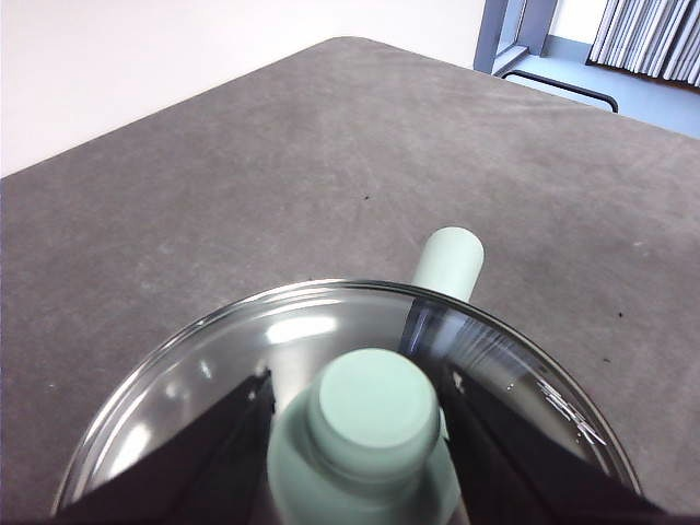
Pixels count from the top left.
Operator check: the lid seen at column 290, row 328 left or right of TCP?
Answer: left
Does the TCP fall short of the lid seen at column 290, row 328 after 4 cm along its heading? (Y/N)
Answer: Y
